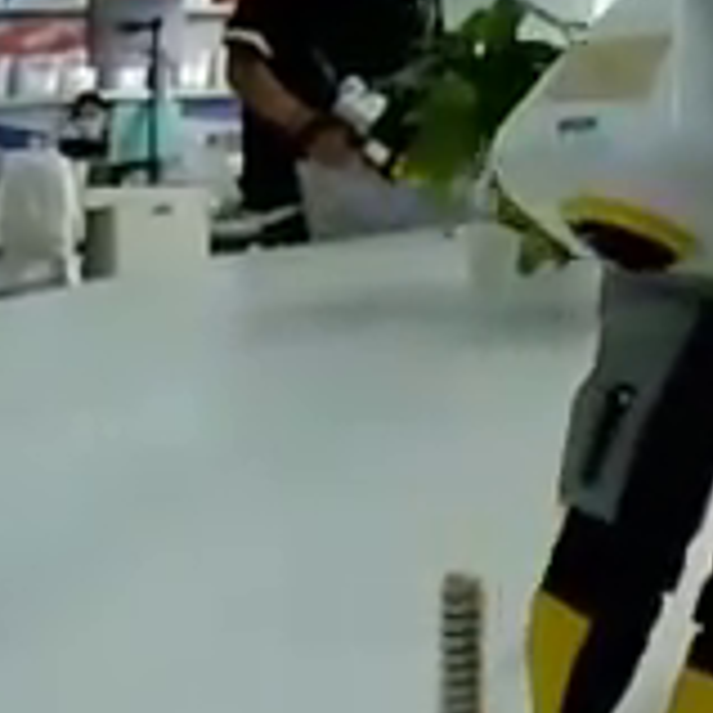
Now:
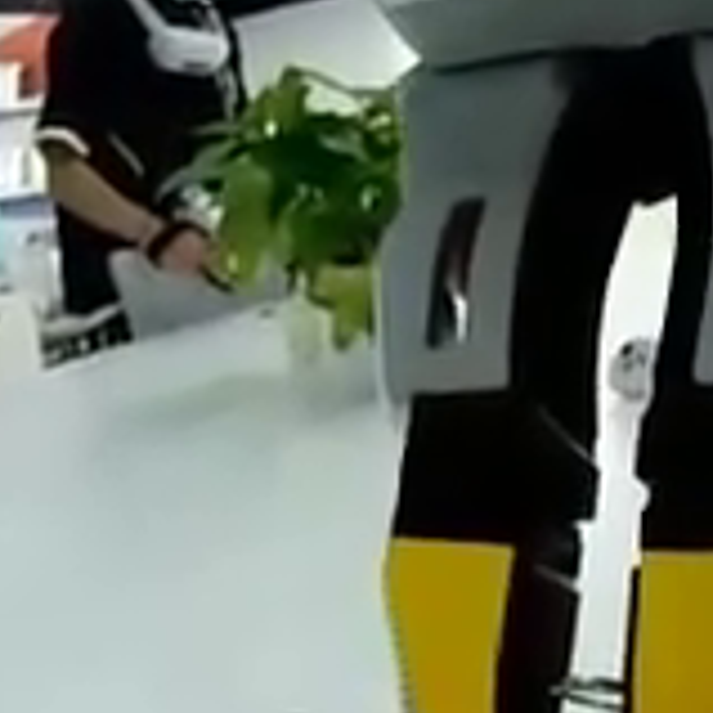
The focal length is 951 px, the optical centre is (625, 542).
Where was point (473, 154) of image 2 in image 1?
moved
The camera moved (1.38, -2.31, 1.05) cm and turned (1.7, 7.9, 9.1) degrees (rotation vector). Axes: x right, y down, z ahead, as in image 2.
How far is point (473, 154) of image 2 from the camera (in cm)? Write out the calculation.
Same point in image 1: it moved, so can't triangulate
Estimated depth ≈ 14.3 cm
